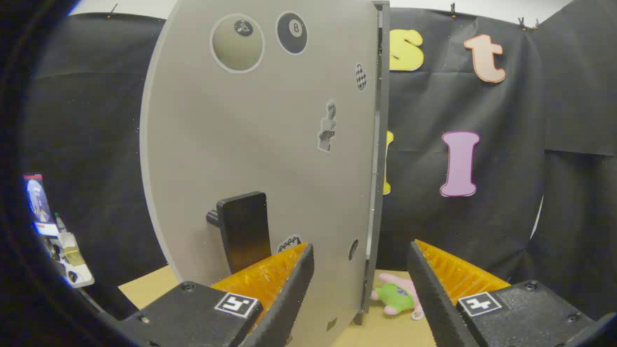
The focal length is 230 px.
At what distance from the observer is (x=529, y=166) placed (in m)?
0.608

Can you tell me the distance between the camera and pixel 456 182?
0.793 m

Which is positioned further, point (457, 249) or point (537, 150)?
point (457, 249)

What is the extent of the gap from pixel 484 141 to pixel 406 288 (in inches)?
28.18

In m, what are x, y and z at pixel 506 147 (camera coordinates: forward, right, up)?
(0.656, 0.797, 0.105)

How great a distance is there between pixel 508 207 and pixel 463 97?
0.598 metres

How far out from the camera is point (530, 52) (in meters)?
0.474

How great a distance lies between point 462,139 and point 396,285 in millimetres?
691

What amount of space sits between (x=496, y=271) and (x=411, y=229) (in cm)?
55.6

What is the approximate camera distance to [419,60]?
767 millimetres

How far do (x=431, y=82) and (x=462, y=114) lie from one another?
0.203m

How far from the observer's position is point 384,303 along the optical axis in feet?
2.071

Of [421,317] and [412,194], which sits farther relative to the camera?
[412,194]

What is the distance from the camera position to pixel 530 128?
22.73 inches

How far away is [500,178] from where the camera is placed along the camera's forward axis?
691mm

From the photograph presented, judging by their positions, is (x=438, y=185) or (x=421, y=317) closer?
(x=421, y=317)

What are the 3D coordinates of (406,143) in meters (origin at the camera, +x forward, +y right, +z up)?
(0.876, 0.403, 0.139)

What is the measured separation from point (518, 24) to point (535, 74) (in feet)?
1.051

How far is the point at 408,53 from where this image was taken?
2.555 feet

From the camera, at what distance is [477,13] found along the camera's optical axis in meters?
0.562

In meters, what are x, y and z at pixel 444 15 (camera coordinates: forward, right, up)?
(0.643, 0.583, 0.836)
